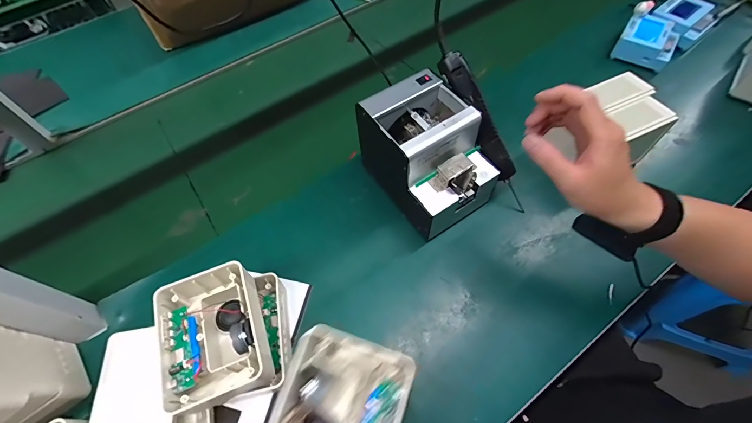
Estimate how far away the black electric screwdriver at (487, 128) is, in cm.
50.0
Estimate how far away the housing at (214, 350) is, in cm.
40.7
